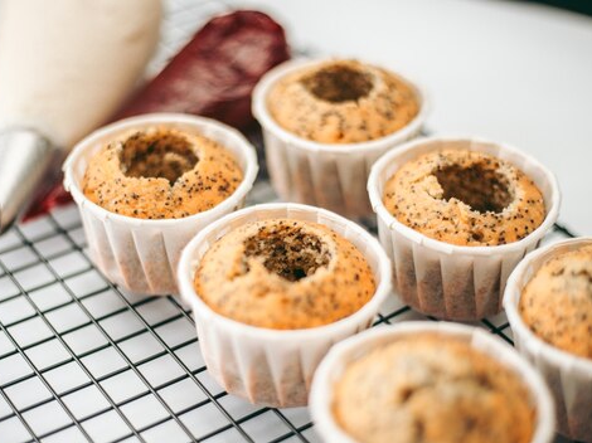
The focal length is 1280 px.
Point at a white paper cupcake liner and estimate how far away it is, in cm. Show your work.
Location: (267, 347)
Edges: (224, 388), (345, 219)
Apparent span = √((345 - 224)² + (388 - 219)²) = 208 px
Actual span ≈ 6.2 cm
Distance from the camera = focal length · actual span / apparent span = 1280 · 6.2 / 208 = 38.2 cm
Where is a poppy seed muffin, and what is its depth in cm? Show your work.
Location: (435, 403)
Edges: (334, 385), (533, 420)
Apparent span = √((533 - 334)² + (420 - 385)²) = 202 px
Actual span ≈ 5.3 cm
Distance from the camera = focal length · actual span / apparent span = 1280 · 5.3 / 202 = 33.6 cm
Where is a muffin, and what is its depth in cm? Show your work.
Location: (280, 295)
Edges: (207, 363), (360, 227)
Apparent span = √((360 - 207)² + (363 - 227)²) = 205 px
Actual span ≈ 6.1 cm
Distance from the camera = focal length · actual span / apparent span = 1280 · 6.1 / 205 = 38.1 cm
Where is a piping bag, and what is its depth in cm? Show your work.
Location: (199, 81)
Edges: (25, 214), (277, 25)
Apparent span = √((277 - 25)² + (214 - 25)²) = 315 px
Actual span ≈ 12.4 cm
Distance from the camera = focal length · actual span / apparent span = 1280 · 12.4 / 315 = 50.4 cm
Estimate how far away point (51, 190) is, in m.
0.483
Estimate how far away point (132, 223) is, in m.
0.416
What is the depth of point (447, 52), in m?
0.593
